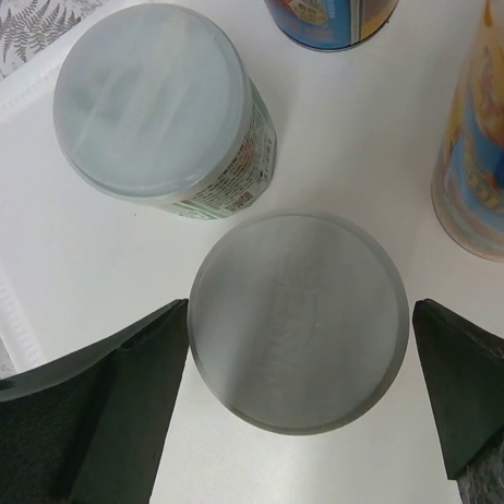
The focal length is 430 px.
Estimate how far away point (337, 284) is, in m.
0.12
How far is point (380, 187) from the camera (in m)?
0.19
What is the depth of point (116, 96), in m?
0.14
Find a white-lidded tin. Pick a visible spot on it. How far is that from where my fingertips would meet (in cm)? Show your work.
Where the fingertips would meet: pixel (301, 300), depth ≈ 14.9 cm
White-lidded tin: pixel (165, 127), depth ≈ 13.7 cm
Forward = object depth - fingertip depth = 13.7 - 14.9 = -1.2 cm
Right of the fingertips ≈ -4.4 cm
Down from the fingertips ≈ -5.7 cm
Total distance = √(forward² + right² + down²) = √((-1.2)² + (-4.4)² + (-5.7)²) = 7.3 cm
